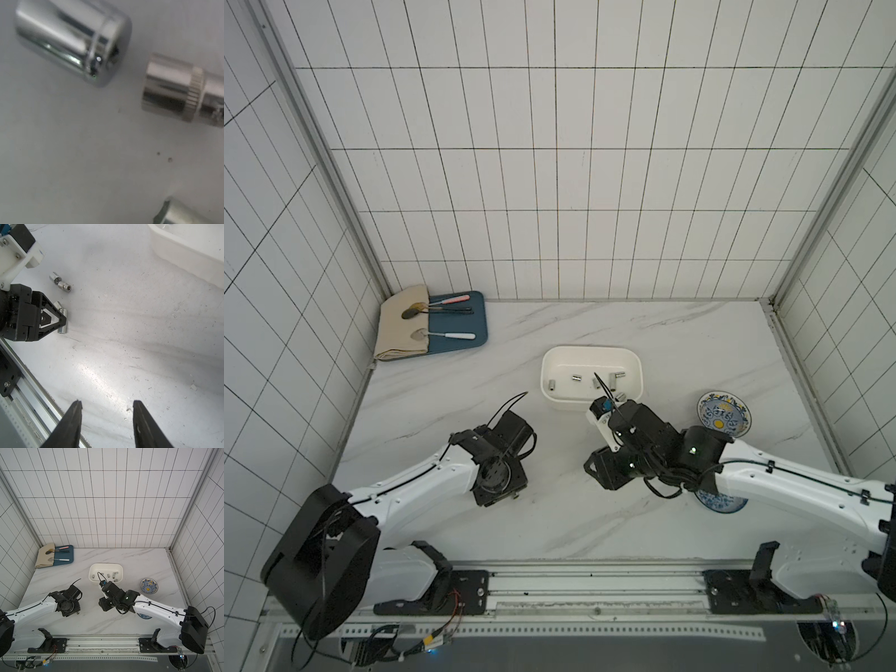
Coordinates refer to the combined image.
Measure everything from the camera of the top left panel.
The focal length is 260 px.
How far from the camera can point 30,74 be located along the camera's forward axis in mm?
92

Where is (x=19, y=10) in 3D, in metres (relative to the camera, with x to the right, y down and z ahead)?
(-0.020, -0.022, 0.079)

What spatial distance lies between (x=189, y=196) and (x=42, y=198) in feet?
0.167

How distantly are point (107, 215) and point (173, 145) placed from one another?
3.5cm

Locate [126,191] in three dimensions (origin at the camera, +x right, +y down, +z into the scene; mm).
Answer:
(5, 27, 94)

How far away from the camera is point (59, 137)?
9.4cm

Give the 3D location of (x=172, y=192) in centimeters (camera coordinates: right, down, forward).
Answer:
(2.1, 2.7, 9.1)

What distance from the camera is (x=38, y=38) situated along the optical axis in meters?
0.078

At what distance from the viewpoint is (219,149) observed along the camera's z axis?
8.3cm

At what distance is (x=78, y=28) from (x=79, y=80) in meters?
0.018

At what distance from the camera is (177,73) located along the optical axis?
2.89 inches

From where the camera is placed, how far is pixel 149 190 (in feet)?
0.302

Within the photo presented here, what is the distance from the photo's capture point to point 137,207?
9.4 cm

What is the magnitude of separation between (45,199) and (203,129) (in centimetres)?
5.9

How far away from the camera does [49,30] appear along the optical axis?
76 millimetres

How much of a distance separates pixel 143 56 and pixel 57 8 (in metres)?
0.024

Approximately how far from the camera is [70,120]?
92mm
